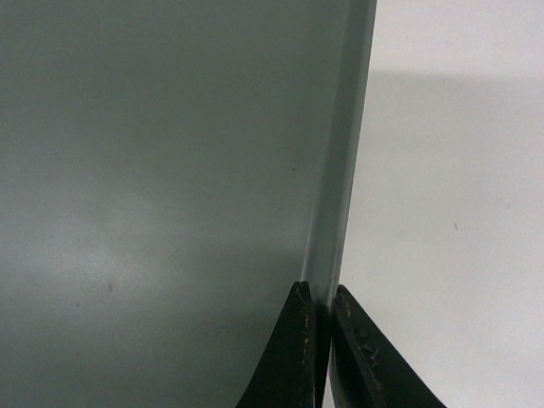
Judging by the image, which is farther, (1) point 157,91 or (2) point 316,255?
(1) point 157,91

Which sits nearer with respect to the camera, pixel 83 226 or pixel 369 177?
pixel 83 226

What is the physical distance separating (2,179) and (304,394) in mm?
117

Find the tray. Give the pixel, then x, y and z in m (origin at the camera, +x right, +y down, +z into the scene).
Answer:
(119, 152), at (-0.046, -0.016, 0.130)

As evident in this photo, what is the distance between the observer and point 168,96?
0.439ft

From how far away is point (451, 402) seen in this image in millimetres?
219

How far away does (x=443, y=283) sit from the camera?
248 millimetres

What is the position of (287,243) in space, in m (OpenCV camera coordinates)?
(0.004, 0.010, 0.114)

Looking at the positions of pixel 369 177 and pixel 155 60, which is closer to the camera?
pixel 155 60

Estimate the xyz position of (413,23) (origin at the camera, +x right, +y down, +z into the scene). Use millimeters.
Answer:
(117, -149, 349)

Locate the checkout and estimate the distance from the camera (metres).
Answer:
(468, 205), 0.268 metres

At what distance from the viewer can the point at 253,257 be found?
0.114m

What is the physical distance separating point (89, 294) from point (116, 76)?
0.231 feet

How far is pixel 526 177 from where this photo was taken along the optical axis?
0.888ft

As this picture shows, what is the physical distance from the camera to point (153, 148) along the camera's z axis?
0.129m

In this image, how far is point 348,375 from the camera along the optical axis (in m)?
0.078

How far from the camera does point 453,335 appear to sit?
0.234 meters

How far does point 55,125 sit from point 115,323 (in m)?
0.067
